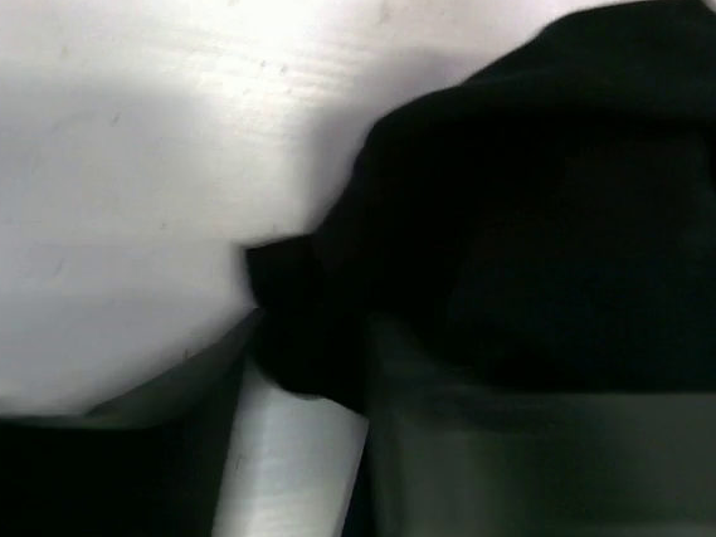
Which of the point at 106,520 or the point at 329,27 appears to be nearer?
the point at 106,520

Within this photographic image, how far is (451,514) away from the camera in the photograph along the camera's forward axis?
0.207ft

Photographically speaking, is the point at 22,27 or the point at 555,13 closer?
the point at 22,27

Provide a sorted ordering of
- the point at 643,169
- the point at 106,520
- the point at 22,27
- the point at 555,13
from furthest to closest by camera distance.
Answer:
the point at 555,13, the point at 643,169, the point at 22,27, the point at 106,520

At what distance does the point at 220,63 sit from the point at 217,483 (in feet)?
0.354

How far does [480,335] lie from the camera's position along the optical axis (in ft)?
0.445

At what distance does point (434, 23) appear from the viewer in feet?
0.514

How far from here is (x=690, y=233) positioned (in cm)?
14.2

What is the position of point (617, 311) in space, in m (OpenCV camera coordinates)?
(0.071, 0.012, 0.139)

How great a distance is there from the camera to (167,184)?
13.8 cm

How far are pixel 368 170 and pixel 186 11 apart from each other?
0.065m

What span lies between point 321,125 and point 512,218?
6.3 centimetres

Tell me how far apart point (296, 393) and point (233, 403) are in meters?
0.038

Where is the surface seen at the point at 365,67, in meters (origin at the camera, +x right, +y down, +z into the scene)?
(0.002, -0.062, 0.152)

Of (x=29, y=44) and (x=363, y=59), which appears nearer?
(x=29, y=44)

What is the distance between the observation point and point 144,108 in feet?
0.428

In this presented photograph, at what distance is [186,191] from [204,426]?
73mm

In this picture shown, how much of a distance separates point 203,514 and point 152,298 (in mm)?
70

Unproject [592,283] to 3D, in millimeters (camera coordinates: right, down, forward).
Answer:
(64, 4, 139)

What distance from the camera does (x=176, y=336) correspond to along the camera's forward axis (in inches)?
5.86

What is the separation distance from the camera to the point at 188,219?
142mm

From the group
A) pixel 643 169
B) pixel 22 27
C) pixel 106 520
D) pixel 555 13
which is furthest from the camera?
pixel 555 13

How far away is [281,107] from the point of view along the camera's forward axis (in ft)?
0.474
